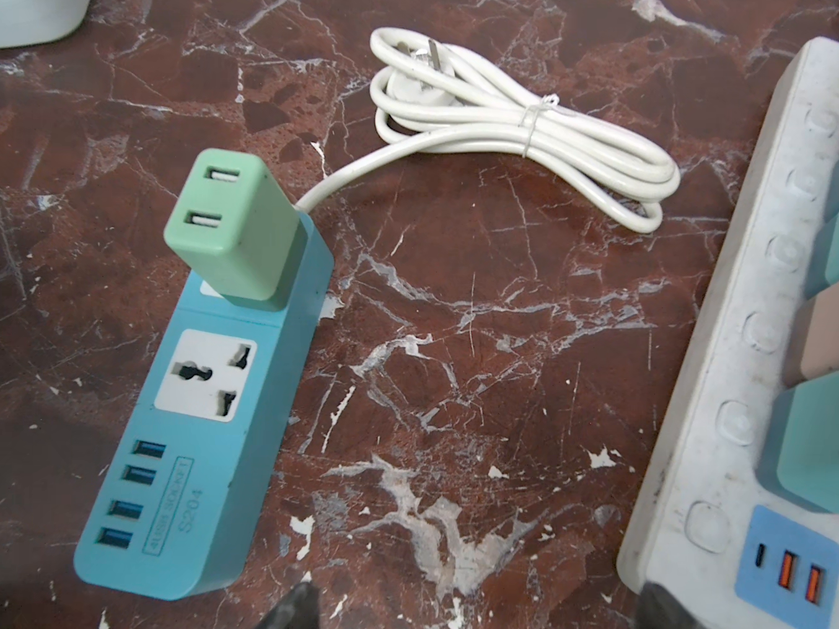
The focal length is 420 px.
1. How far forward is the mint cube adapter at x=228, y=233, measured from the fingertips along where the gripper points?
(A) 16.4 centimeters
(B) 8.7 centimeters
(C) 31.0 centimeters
B
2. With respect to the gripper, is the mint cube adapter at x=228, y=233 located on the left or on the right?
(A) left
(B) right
A
